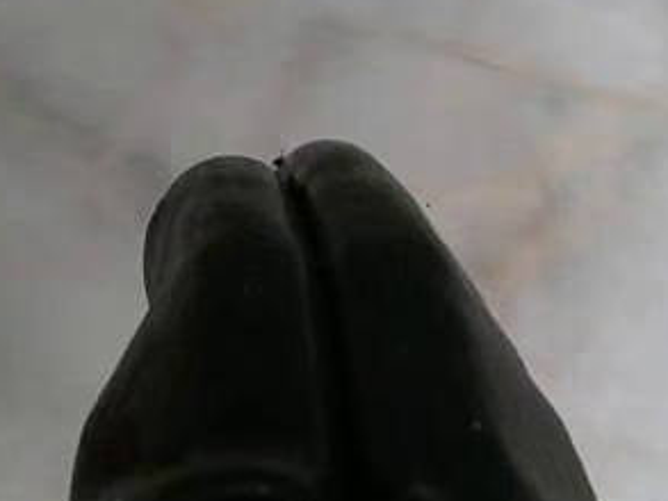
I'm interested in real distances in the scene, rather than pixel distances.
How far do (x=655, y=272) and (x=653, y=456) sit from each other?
0.127m

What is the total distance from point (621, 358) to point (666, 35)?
0.727 ft

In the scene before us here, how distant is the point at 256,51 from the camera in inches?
24.83

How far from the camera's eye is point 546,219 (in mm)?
642

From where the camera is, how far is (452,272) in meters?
0.077

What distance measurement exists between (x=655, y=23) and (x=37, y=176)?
16.96 inches

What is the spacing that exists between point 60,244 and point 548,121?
1.117 ft

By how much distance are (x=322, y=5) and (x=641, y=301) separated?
29.6 centimetres

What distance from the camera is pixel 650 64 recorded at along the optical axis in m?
0.650

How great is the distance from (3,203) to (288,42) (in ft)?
0.726

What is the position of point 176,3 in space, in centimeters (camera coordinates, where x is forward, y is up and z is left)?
(62.9, 16.6, 10.8)

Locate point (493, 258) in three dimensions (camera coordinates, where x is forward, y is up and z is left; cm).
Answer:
(63.8, -0.6, -10.6)

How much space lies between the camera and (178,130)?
24.63 inches

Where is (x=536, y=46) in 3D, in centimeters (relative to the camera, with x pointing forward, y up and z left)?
(64.4, 13.7, -13.5)

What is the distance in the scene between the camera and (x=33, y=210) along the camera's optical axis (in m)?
0.619

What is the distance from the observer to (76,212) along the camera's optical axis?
620 millimetres

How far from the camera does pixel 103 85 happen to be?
0.624m

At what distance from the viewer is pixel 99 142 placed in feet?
2.042
